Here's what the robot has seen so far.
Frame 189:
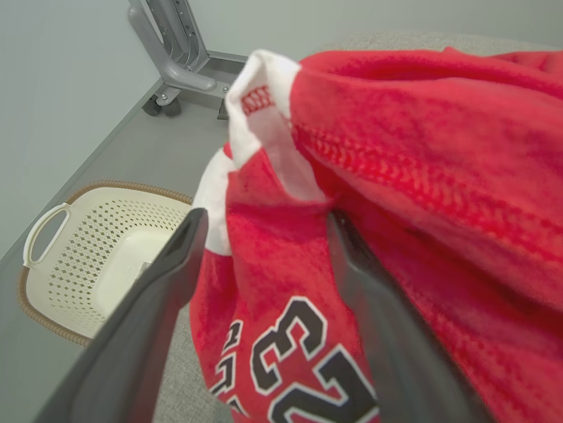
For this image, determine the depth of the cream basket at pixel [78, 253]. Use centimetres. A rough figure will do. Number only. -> 52
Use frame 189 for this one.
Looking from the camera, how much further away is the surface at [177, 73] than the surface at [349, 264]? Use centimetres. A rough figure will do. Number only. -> 63
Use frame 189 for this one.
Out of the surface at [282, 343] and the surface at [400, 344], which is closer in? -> surface at [400, 344]
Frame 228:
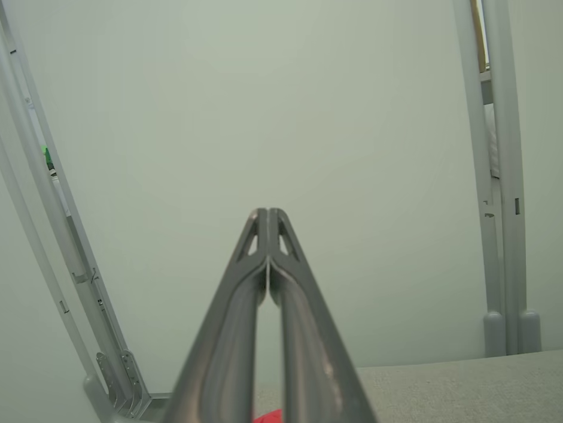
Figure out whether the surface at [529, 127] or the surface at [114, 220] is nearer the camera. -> surface at [529, 127]
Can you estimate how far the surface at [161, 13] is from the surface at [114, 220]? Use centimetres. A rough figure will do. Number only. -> 52
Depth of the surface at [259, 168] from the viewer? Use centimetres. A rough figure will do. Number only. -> 67
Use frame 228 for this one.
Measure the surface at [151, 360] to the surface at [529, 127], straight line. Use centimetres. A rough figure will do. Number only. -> 109
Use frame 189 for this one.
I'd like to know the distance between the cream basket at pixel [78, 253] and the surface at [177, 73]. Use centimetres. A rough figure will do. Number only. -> 49
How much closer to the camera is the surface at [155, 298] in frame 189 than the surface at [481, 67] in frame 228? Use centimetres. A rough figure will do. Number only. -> 51
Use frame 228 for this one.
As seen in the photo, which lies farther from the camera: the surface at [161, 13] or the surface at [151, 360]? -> surface at [151, 360]
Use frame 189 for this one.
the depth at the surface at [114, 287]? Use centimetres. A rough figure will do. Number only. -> 57
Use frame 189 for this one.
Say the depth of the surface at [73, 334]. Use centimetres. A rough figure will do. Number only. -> 38
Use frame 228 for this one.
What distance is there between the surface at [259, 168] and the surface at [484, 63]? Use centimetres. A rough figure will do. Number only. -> 49
